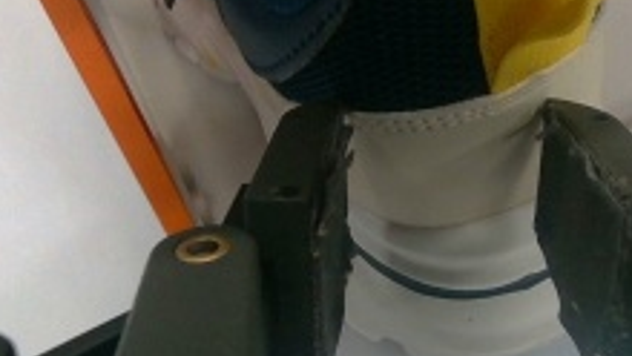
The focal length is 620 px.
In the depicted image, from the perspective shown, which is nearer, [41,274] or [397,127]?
[397,127]

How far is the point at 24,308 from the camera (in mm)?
177

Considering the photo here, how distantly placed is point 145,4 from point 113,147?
5.8 centimetres

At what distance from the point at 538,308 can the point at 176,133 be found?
12.0cm

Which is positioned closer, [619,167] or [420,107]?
[619,167]

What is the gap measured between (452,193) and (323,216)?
0.138 ft

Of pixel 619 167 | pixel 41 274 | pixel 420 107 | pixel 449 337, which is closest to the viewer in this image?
pixel 619 167

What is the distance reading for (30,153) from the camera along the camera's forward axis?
7.93 inches

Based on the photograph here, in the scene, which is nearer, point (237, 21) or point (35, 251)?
point (237, 21)

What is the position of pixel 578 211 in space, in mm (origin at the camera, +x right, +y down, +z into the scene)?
(38, 5, 87)

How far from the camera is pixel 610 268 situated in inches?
2.99

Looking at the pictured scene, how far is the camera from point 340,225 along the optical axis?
0.304 ft

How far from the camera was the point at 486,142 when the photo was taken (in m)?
0.108

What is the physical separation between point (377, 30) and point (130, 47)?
0.430ft

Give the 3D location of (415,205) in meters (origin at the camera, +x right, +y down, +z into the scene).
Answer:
(0.020, 0.005, 0.120)

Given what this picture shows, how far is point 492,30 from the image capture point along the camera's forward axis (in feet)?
0.307

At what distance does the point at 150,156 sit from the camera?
0.492ft

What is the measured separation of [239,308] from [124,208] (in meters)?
0.131

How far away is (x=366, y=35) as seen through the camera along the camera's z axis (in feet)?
0.364

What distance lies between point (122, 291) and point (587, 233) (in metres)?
0.130

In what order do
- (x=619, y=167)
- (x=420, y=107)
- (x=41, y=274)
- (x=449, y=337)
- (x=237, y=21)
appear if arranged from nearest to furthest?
(x=619, y=167), (x=420, y=107), (x=237, y=21), (x=449, y=337), (x=41, y=274)

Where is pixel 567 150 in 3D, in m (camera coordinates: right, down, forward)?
(0.039, -0.004, 0.091)

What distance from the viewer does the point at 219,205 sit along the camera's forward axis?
186 millimetres
